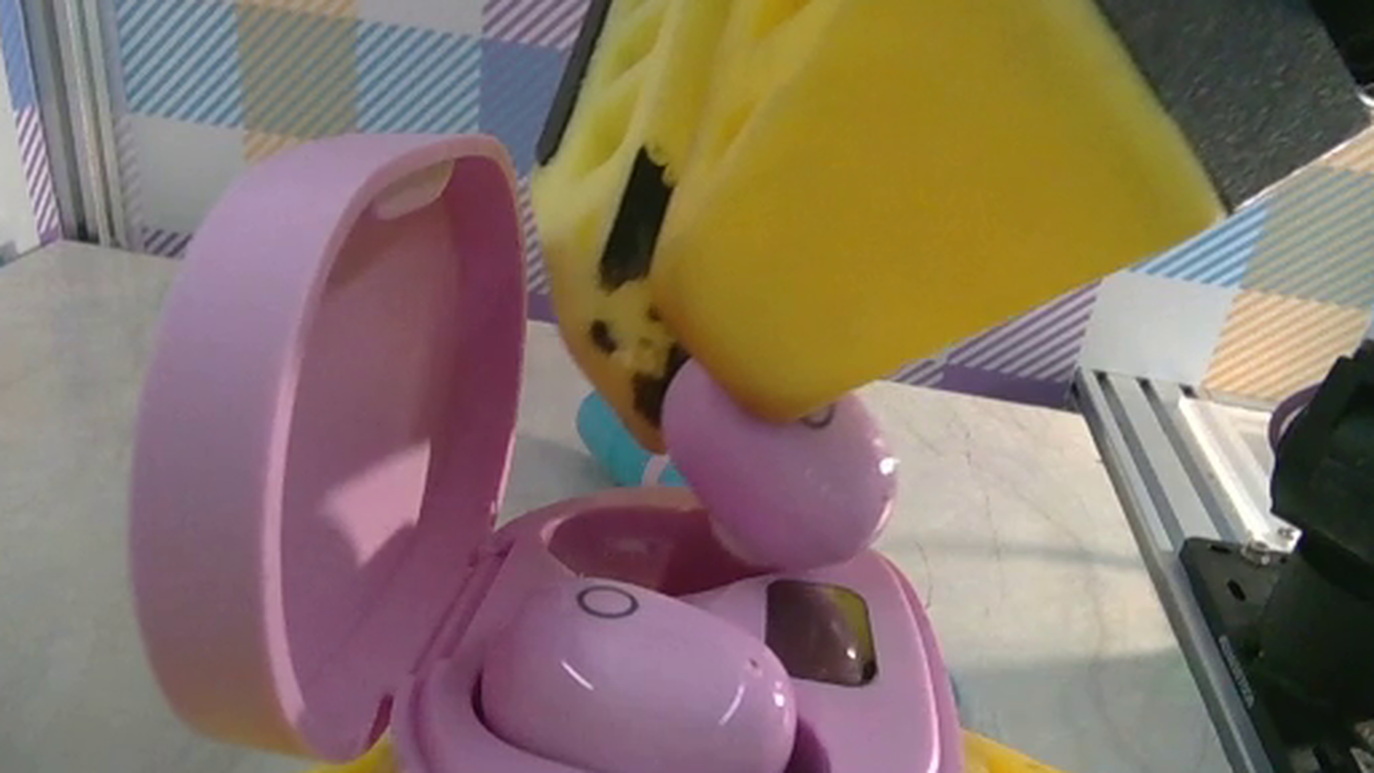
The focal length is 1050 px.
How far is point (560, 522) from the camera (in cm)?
9.6
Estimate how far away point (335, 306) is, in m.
0.079
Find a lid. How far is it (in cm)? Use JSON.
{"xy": [332, 381], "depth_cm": 8.0}
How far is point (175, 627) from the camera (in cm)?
5.3
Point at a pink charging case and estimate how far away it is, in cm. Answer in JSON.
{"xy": [327, 573], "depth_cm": 7.9}
